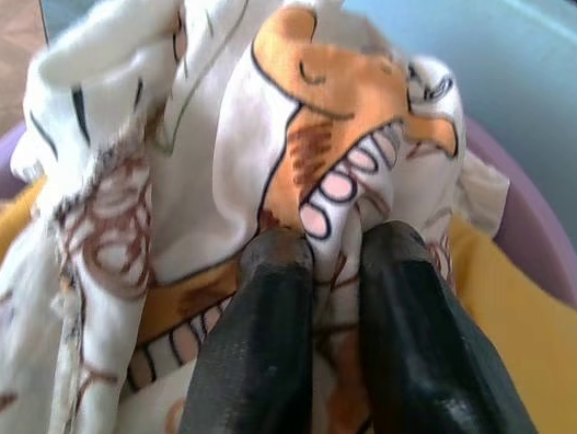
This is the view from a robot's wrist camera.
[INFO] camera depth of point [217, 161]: 4.1 inches
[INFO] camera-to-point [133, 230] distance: 3.7 inches
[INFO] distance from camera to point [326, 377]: 3.2 inches
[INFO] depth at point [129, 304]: 3.5 inches
